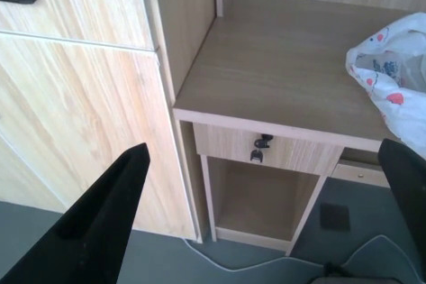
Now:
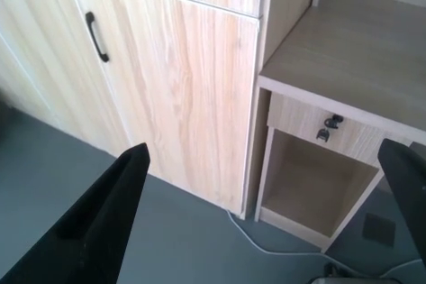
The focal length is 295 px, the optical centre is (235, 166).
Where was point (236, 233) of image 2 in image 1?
[197, 259]
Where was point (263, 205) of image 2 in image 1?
[217, 225]
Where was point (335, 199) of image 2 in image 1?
[287, 200]
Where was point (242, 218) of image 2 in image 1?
[200, 242]
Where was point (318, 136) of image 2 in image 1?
[252, 157]
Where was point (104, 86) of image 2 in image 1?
[2, 143]
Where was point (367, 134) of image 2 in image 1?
[299, 148]
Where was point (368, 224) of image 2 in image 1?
[323, 215]
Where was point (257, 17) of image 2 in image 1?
[152, 50]
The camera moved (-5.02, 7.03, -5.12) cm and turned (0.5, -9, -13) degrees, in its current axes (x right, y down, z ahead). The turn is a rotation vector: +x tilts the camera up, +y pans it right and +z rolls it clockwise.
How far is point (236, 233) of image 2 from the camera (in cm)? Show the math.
Match in image 1: (197, 259)
Lens distortion: small
With the camera's turn undone = (197, 259) rotated by (-0.5, 9, 13) degrees = (223, 255)
Disparity in y = 255 − 233 = 22 px
Pixels from centre = 255 − 166 = 89 px
Depth = (focal length × move down − pixels from centre × move ahead) ÷ disparity = (295 × 7.03 − 89 × (-5.12)) ÷ 22 = (2073.85 − (-455.68)) ÷ 22 = 2529.53 ÷ 22 = 115.0 cm
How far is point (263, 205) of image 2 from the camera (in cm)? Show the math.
Match in image 1: (217, 225)
Lens distortion: small
With the camera's turn undone = (217, 225) rotated by (-0.5, 9, 13) degrees = (250, 227)
Disparity in y = 227 − 205 = 22 px
Pixels from centre = 227 − 166 = 61 px
Depth = (focal length × move down − pixels from centre × move ahead) ÷ disparity = (295 × 7.03 − 61 × (-5.12)) ÷ 22 = (2073.85 − (-312.32)) ÷ 22 = 2386.17 ÷ 22 = 108.5 cm
